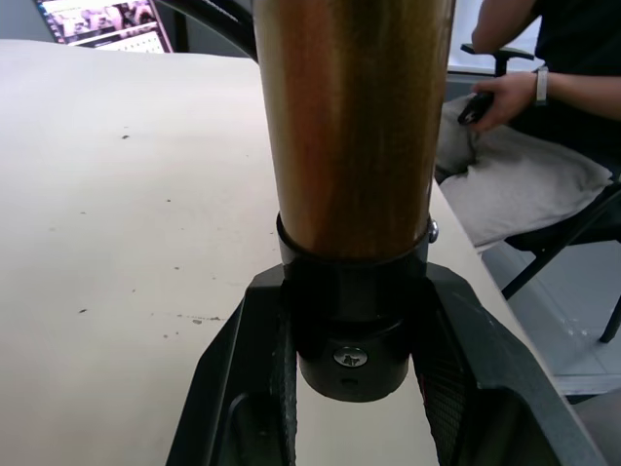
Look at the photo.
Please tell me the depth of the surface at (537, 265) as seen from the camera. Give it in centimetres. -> Approximately 85.1 cm
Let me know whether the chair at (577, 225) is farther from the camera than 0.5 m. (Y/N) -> Y
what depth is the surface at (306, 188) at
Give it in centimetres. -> Approximately 6.2 cm
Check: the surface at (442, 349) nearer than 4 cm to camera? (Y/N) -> N
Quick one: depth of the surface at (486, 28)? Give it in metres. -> Approximately 0.876 m
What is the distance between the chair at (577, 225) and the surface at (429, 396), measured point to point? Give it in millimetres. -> Approximately 897 mm
